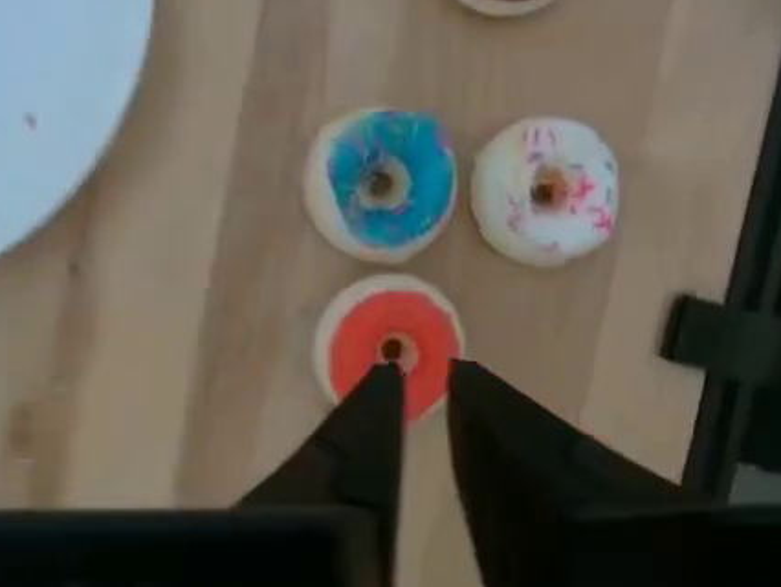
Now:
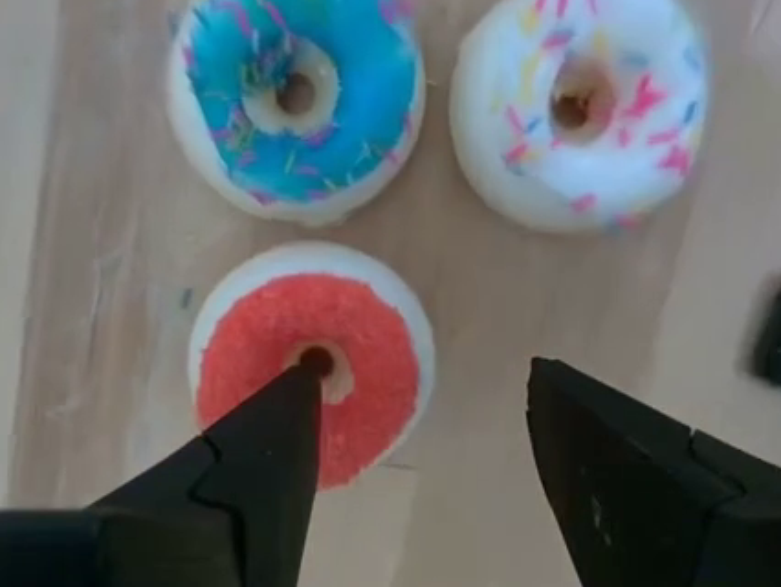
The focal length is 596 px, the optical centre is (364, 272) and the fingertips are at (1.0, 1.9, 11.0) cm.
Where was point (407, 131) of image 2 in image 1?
[449, 207]
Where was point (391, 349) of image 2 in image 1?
[441, 336]
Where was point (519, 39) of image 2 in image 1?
[512, 156]
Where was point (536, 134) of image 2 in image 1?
[524, 208]
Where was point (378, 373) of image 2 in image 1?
[433, 351]
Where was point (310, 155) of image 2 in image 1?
[395, 220]
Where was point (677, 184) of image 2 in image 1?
[606, 236]
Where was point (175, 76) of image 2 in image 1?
[317, 175]
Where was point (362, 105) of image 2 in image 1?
[425, 192]
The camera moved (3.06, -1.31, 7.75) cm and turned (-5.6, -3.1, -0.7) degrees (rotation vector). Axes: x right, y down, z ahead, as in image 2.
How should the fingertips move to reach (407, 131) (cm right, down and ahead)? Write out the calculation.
Same point in image 1: (449, 207)
Lens distortion: small
With the camera's turn undone = (449, 207) rotated by (5.6, 3.1, 0.7) degrees = (485, 148)
Parallax in x = 485 - 407 = 78 px
Pixels from centre = 485 - 364 = 121 px
Depth = (focal length * move right - pixels from centre * move ahead) / parallax = (596 * 3.06 - 121 * 7.75) / 78 = (1823.76 - 937.75) / 78 = 886.01 / 78 = 11.4 cm
Right of the camera = (x - centre x) * depth / focal length = (407 - 364) * 11.4 / 596 = 0.8 cm
Down from the camera = (y - centre y) * depth / focal length = (131 - 272) * 11.4 / 596 = -2.7 cm
Offset = (right, down, depth) - fingertips = (0.8, -2.7, 11.4) - (1.0, 1.9, 11.0) = (-0.2, -4.6, 0.4) cm
Would the fingertips close on that exact spot? no
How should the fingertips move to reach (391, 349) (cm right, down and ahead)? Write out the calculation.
Same point in image 1: (441, 336)
Lens distortion: small
With the camera's turn undone = (441, 336) rotated by (5.6, 3.1, 0.7) degrees = (473, 279)
Parallax in x = 473 - 391 = 82 px
Pixels from centre = 473 - 364 = 109 px
Depth = (focal length * move right - pixels from centre * move ahead) / parallax = (596 * 3.06 - 109 * 7.75) / 82 = (1823.76 - 844.75) / 82 = 979.01 / 82 = 11.9 cm
Right of the camera = (x - centre x) * depth / focal length = (391 - 364) * 11.9 / 596 = 0.5 cm
Down from the camera = (y - centre y) * depth / focal length = (349 - 272) * 11.9 / 596 = 1.5 cm
Offset = (right, down, depth) - fingertips = (0.5, 1.5, 11.9) - (1.0, 1.9, 11.0) = (-0.5, -0.4, 0.9) cm
Would the fingertips close on that exact spot? maybe
